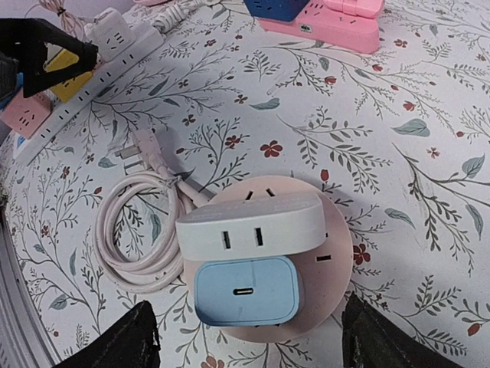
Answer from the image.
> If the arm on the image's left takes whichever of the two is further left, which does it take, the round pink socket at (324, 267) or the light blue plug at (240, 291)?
The light blue plug
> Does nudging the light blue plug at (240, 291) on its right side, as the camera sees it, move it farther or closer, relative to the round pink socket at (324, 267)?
Farther
